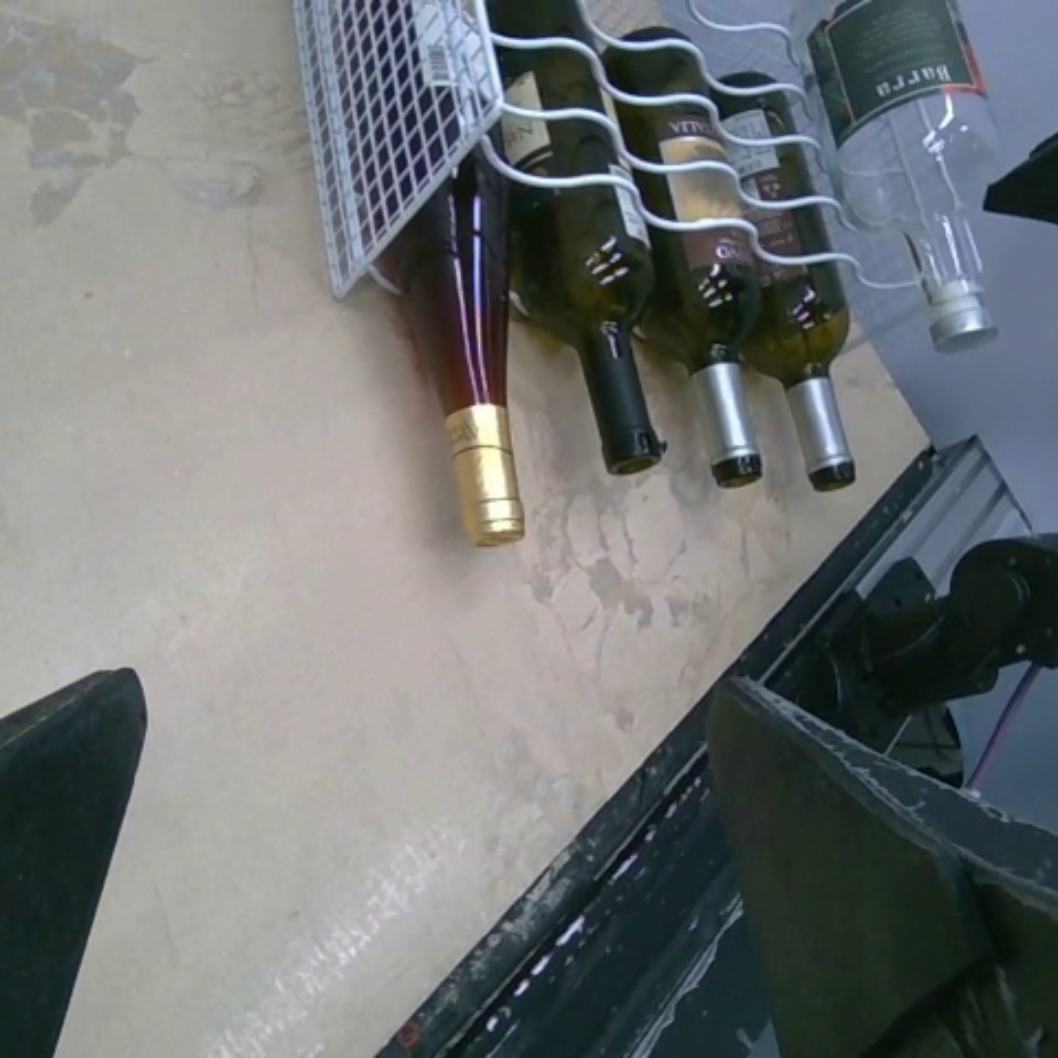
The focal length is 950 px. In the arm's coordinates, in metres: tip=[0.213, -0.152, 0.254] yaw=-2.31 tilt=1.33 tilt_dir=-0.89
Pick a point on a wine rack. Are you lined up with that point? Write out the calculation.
Wine rack: pixel (402, 87)
Going straight down, the gripper lands at: (83, 852)
Gap right in the picture ≈ 0.062 m
Gap up in the picture ≈ 0.327 m
Picture right, in the arm's axes = (cos(yaw), sin(yaw)) = (cos(-2.31), sin(-2.31)) = (-0.674, -0.739)
Picture up, in the arm's axes = (-sin(yaw), cos(yaw)) = (0.739, -0.674)
Move = gap right · picture right + gap up · picture up = 0.062 · (-0.674, -0.739) + 0.327 · (0.739, -0.674) = (0.200, -0.266) m
Target = tip + move = (0.213, -0.152) + (0.200, -0.266) = (0.413, -0.418) m
Length of the move = √(0.200² + (-0.266)²) = 0.333 m
Lined up (within 0.02 m)? 0.333 ≥ 0.02, so no
